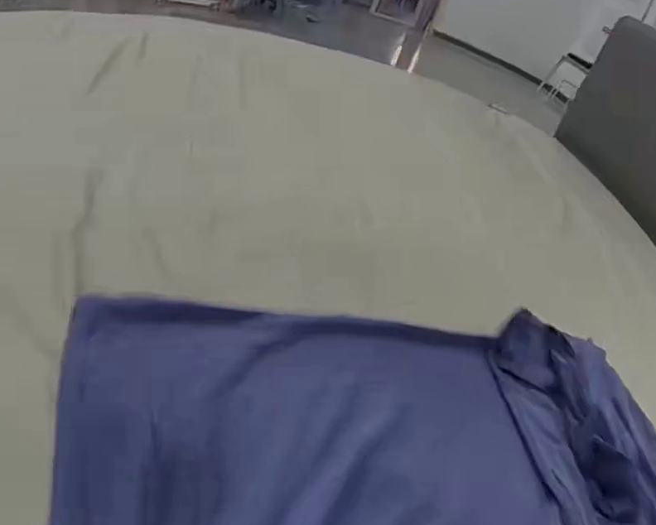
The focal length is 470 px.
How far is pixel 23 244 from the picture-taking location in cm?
34.9

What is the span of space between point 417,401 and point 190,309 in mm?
192

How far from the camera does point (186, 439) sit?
267 mm

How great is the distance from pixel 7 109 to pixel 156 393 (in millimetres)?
499

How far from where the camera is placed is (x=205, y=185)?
0.495m

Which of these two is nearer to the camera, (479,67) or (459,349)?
(459,349)

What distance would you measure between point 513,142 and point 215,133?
80.3 centimetres

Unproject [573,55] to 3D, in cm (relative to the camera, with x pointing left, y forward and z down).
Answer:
(-319.1, 545.5, -283.2)

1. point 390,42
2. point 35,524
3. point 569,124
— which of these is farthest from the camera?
point 390,42

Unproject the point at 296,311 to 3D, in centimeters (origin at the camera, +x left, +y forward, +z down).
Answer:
(2.5, 39.1, 4.1)

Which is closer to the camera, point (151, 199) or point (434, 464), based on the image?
point (434, 464)

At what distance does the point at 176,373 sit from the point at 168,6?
163.54 inches

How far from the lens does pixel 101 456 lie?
0.237 m

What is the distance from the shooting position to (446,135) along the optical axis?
93.4cm

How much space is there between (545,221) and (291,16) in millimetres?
4337

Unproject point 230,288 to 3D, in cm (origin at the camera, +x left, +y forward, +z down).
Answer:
(8.0, 38.6, 2.1)

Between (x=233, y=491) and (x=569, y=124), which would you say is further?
(x=569, y=124)

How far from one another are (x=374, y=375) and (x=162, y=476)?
0.185m

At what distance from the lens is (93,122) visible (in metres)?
0.544

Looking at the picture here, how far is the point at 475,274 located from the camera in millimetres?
548

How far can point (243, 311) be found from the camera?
0.368 meters

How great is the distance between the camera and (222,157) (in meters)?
0.555

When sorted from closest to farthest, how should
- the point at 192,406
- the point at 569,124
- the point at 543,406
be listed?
1. the point at 192,406
2. the point at 543,406
3. the point at 569,124
